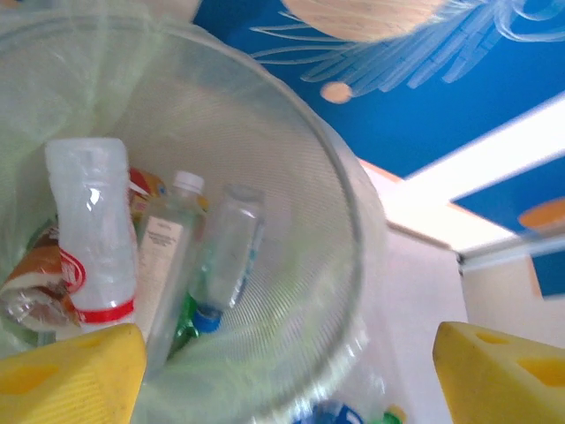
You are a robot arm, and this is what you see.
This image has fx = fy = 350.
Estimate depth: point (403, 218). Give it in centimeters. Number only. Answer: 74
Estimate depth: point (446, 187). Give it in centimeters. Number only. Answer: 62
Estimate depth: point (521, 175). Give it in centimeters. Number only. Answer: 57
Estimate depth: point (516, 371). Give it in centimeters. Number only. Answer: 6
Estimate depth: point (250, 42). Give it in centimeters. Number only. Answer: 38
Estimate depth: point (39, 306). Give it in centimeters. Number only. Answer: 27
